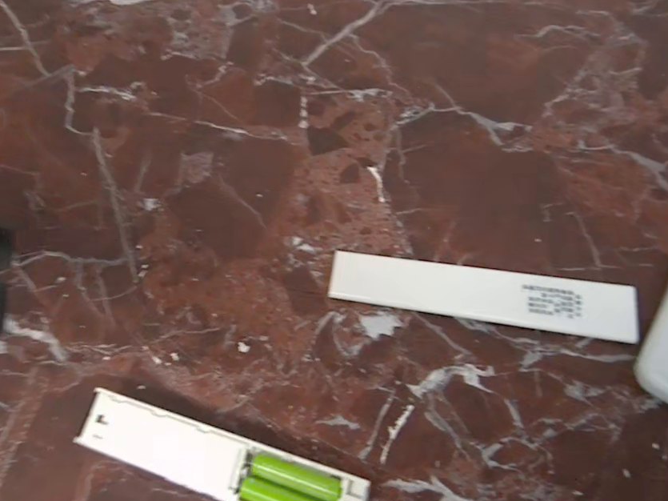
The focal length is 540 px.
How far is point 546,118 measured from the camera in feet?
1.252

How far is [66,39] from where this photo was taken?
1.486ft

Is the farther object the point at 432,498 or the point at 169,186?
the point at 169,186

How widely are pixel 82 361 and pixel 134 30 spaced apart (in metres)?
0.285

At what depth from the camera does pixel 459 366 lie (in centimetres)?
30.8

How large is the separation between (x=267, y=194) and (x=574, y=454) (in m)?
0.214

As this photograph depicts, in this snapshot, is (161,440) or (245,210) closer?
(161,440)

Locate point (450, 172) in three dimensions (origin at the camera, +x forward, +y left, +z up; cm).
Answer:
(36.6, -6.8, 4.6)

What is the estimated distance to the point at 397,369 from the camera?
30.8 cm

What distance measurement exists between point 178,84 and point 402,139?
0.180m

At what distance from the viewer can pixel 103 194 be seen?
37.1 cm

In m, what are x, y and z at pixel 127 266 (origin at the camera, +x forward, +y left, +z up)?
(0.342, 0.139, -0.010)

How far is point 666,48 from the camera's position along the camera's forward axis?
0.403 m

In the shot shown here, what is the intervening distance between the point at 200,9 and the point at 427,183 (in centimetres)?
25.1

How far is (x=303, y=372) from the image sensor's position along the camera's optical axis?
308 millimetres

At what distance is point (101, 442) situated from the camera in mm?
268

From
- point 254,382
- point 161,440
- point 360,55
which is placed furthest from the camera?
point 360,55

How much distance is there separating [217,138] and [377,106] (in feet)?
0.377

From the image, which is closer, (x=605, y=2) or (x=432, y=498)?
(x=432, y=498)

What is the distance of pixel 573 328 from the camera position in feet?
1.022

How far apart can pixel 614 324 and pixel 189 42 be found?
35.0cm

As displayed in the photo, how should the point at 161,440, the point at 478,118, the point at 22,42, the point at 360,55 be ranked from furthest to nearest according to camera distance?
1. the point at 22,42
2. the point at 360,55
3. the point at 478,118
4. the point at 161,440

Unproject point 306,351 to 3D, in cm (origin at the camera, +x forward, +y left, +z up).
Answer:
(31.3, 1.8, -5.4)
